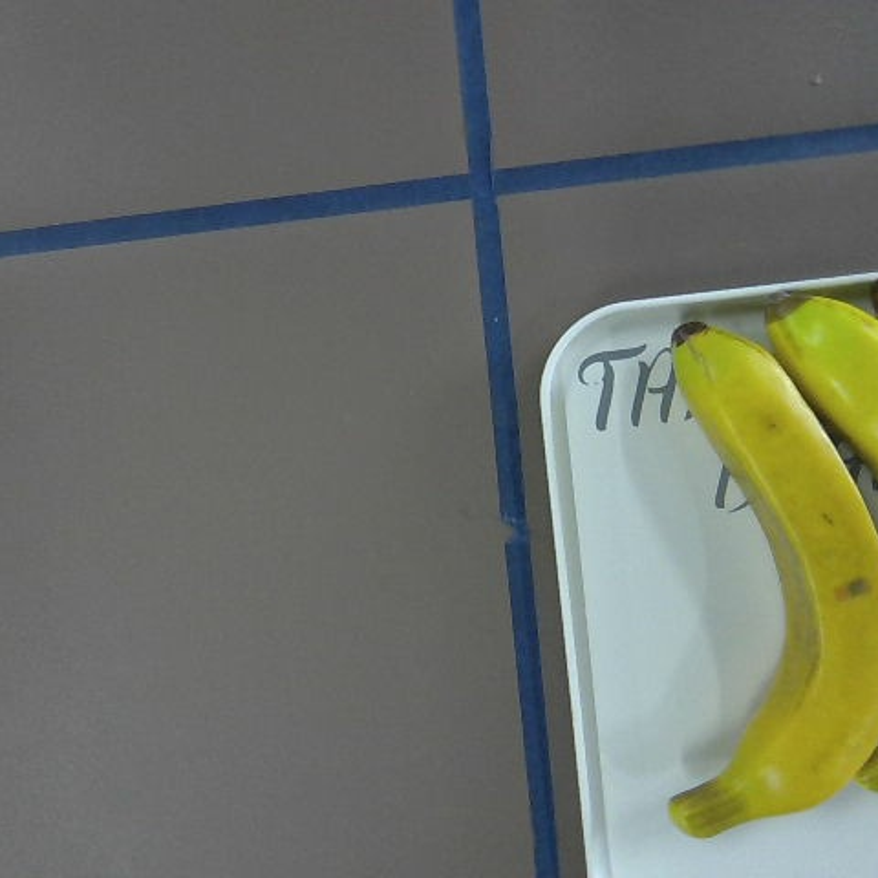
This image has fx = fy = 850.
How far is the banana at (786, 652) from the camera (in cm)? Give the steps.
Real size ~ 16.4 cm
Edge pixels: (786, 815), (787, 376)
Size in the image = sqrt((787 - 786)**2 + (815 - 376)**2) = 439 px
Depth = focal length * real size / size in the image = 850 * 16.4 / 439 = 31.8 cm
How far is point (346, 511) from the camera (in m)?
0.34
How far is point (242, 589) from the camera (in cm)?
34.9
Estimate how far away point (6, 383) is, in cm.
34.8
